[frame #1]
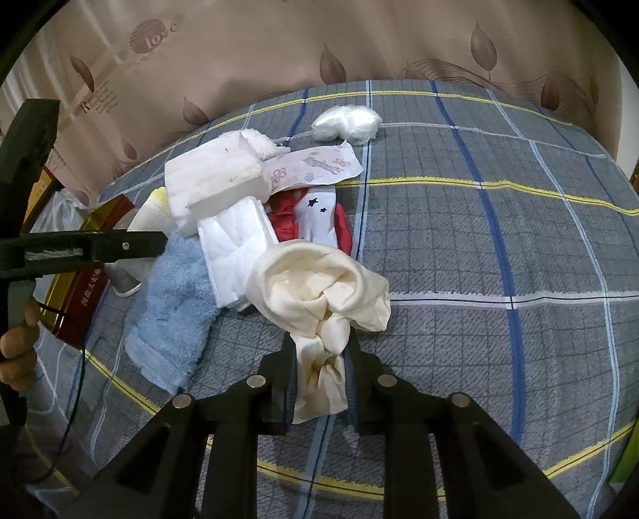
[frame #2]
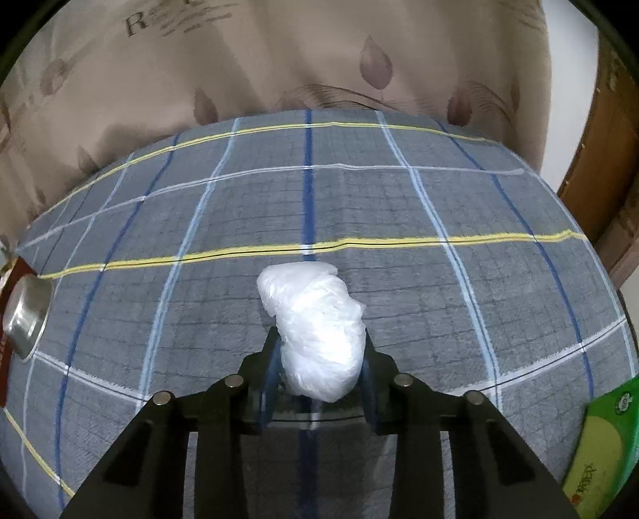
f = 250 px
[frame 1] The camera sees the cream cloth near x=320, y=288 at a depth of 4.0 inches.
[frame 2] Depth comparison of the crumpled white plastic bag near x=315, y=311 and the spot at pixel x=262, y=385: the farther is the crumpled white plastic bag near x=315, y=311.
